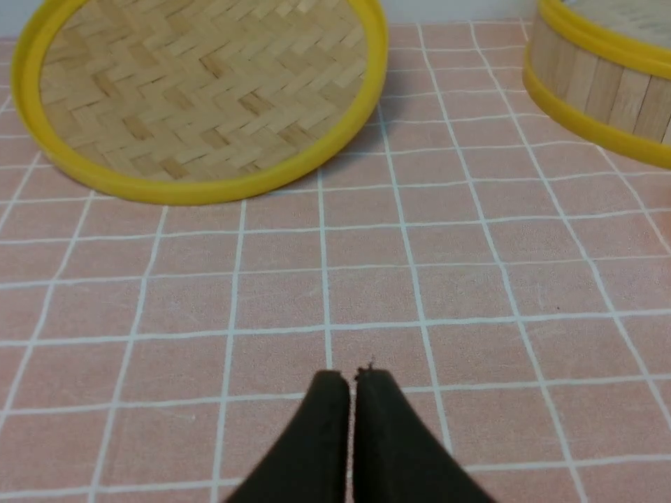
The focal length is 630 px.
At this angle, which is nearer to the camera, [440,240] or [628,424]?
[628,424]

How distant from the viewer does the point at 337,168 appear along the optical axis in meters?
0.418

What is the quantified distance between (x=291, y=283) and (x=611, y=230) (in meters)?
0.189

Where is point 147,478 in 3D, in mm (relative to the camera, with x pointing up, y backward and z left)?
(-91, -254, 76)

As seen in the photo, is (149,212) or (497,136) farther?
(497,136)

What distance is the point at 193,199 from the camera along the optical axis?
0.388m

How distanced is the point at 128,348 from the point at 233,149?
16.7cm

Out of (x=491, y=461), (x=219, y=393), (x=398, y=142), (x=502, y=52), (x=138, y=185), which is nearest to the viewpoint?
(x=491, y=461)

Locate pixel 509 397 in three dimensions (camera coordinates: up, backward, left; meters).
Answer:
(-0.065, -0.282, -0.078)

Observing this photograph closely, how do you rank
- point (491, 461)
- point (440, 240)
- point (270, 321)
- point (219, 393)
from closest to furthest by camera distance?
point (491, 461), point (219, 393), point (270, 321), point (440, 240)

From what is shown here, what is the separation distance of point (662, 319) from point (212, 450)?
0.226 metres

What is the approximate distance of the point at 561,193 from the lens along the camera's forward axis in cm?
39.6

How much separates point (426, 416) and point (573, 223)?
0.547 ft

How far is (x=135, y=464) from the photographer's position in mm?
259

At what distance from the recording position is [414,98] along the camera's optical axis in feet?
1.605

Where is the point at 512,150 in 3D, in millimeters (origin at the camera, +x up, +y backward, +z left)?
(69, -433, -121)

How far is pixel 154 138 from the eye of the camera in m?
0.430

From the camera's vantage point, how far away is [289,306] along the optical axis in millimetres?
324

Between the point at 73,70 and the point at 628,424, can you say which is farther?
the point at 73,70

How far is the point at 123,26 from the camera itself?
1.604 ft

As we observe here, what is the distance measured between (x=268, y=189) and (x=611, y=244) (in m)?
0.205

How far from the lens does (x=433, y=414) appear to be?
27.5 centimetres

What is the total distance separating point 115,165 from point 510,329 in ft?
0.866
